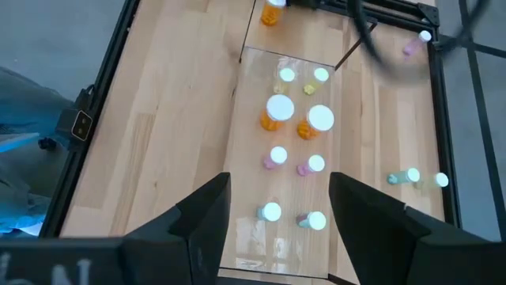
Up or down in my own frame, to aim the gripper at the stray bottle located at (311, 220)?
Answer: To aim directly at the stray bottle located at (311, 220), the end effector must shift, in its own frame, down.
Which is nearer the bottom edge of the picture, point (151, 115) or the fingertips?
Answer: The fingertips are closer to the bottom edge than point (151, 115).
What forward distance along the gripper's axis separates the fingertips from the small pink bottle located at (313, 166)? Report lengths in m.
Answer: Something like 0.262 m.
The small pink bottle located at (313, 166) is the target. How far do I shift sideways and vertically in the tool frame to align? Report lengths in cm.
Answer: It's 8.4 cm to the right and 12.0 cm down in the gripper's frame.
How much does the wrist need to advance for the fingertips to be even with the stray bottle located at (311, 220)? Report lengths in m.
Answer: 0.213 m or so.
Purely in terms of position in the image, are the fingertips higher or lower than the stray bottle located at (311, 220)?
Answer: In the image, the fingertips appear higher than the stray bottle located at (311, 220).
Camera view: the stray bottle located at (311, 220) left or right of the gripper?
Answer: Right.
